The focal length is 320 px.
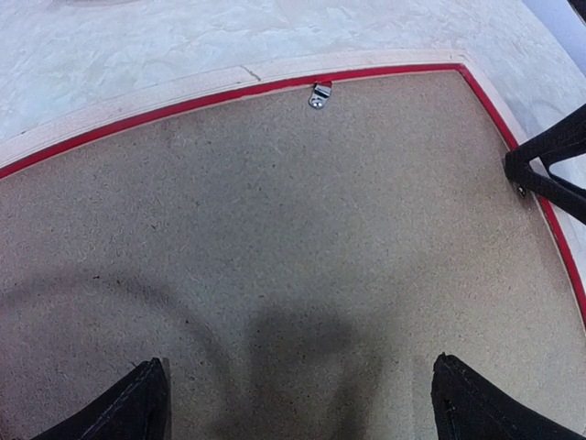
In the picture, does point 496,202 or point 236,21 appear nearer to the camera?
point 496,202

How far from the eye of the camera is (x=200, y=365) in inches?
4.02

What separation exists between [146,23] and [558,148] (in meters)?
0.250

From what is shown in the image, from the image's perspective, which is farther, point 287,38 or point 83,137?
point 287,38

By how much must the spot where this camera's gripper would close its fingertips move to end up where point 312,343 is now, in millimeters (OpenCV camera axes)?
(6, -6, 18)

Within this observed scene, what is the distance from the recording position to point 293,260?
4.76 inches

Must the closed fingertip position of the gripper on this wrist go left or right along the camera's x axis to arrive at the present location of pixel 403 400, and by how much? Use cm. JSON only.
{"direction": "right", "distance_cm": 4.2}

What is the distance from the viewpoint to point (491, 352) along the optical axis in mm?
123

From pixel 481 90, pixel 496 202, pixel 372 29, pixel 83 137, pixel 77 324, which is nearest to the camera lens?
pixel 77 324

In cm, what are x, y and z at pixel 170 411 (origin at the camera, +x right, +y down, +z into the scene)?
(-4.3, 6.7, 9.4)

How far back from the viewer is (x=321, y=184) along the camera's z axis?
134mm

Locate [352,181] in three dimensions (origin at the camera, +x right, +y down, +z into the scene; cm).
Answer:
(2.5, -1.7, 13.8)

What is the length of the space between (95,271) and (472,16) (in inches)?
14.84

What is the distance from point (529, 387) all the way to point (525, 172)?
116mm

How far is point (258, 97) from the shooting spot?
144 millimetres

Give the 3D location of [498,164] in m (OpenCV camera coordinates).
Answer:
(0.121, -0.033, 0.163)

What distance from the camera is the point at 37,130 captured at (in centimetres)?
11.1

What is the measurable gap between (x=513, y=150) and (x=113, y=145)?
0.677ft

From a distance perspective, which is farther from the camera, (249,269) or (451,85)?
(451,85)

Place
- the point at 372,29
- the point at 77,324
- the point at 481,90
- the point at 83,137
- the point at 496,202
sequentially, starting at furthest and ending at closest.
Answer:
the point at 372,29
the point at 481,90
the point at 496,202
the point at 83,137
the point at 77,324

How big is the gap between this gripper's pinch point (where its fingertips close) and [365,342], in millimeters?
34

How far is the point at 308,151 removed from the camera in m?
0.138

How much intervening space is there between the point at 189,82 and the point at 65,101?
0.259 ft

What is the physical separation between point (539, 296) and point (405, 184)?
0.336 feet

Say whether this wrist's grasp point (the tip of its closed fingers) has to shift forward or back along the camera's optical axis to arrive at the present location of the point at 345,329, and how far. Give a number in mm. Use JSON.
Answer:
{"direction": "forward", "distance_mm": 22}

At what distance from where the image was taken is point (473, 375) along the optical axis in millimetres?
74

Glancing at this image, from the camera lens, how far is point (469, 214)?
145 millimetres
